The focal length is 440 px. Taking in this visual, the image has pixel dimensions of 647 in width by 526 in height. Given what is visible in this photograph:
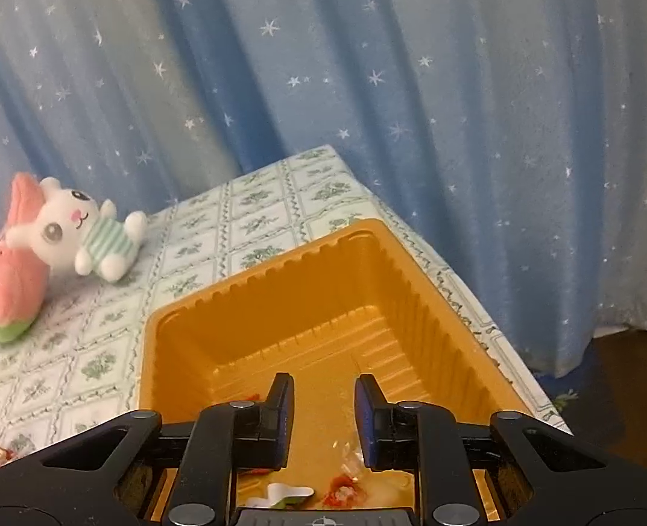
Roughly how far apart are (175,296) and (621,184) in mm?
899

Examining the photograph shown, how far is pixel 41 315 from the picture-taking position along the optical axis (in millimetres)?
578

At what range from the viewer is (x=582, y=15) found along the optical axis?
1.956 ft

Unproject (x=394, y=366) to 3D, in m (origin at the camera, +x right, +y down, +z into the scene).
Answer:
(0.051, 0.075, 0.320)

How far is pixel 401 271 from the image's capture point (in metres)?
0.30

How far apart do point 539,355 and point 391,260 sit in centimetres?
86.5

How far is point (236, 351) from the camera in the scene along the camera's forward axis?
1.228 ft

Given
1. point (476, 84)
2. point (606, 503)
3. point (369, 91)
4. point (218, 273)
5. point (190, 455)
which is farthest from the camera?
point (369, 91)

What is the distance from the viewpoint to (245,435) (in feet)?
0.29

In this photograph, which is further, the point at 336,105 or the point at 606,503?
the point at 336,105

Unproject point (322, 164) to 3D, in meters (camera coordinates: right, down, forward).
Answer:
(-0.002, -0.144, 0.658)

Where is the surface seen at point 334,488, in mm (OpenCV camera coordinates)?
(7, 134, 246)

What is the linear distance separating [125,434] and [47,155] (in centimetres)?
98.7

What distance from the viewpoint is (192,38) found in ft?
2.21

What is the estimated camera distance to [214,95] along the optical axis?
718 mm

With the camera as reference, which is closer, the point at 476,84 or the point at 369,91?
the point at 476,84

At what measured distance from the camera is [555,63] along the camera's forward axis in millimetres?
593

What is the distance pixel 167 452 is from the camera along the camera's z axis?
8.4 cm

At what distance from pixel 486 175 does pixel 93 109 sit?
0.74 meters

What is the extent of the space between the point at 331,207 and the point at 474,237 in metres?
0.43

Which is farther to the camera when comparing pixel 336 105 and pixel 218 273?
pixel 336 105

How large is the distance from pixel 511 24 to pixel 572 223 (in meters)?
0.38

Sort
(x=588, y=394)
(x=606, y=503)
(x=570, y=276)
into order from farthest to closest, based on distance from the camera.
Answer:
(x=588, y=394), (x=570, y=276), (x=606, y=503)
